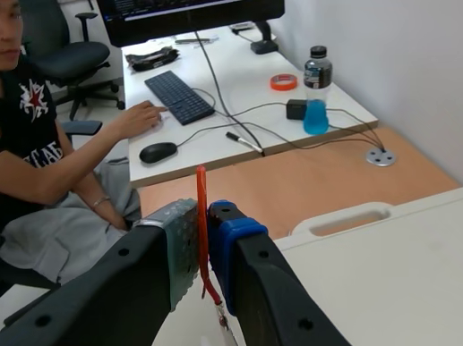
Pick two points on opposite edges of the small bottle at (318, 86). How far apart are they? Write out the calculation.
Real size ≈ 22.2 cm
Edge pixels: (317, 134), (319, 46)
Apparent size = √((319 − 317)² + (134 − 46)²) = 88 px
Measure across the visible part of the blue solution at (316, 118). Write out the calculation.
Real size ≈ 9.0 cm
Edge pixels: (316, 99), (316, 134)
Apparent size = 134 − 99 = 35 px
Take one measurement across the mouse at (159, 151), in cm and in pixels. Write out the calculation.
Real size ≈ 10.0 cm
Edge pixels: (141, 158), (176, 146)
Apparent size = √((176 − 141)² + (158 − 146)²) = 37 px
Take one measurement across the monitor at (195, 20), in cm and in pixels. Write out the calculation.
Real size ≈ 52.6 cm
Edge pixels: (104, 20), (266, 20)
Apparent size = 266 − 104 = 162 px
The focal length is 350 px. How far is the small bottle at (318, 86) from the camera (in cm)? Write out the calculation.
Depth = focal length × real size / apparent size = 350 × 22.2 / 88 = 88.3 cm
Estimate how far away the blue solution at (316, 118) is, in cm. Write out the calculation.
Depth = focal length × real size / apparent size = 350 × 9.0 / 35 = 90.0 cm
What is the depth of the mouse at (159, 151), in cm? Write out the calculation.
Depth = focal length × real size / apparent size = 350 × 10.0 / 37 = 94.6 cm
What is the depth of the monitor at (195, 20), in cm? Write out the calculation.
Depth = focal length × real size / apparent size = 350 × 52.6 / 162 = 113.6 cm
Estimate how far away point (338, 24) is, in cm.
105.2
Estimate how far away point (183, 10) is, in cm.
111.5
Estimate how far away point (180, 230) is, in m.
0.111
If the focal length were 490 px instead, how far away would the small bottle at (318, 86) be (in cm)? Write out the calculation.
Depth = focal length × real size / apparent size = 490 × 22.2 / 88 = 123.6 cm
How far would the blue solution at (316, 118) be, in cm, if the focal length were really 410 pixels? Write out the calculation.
Depth = focal length × real size / apparent size = 410 × 9.0 / 35 = 105.4 cm
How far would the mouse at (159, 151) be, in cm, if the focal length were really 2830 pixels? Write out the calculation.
Depth = focal length × real size / apparent size = 2830 × 10.0 / 37 = 764.9 cm
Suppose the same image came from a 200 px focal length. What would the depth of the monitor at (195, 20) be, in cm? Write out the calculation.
Depth = focal length × real size / apparent size = 200 × 52.6 / 162 = 64.9 cm
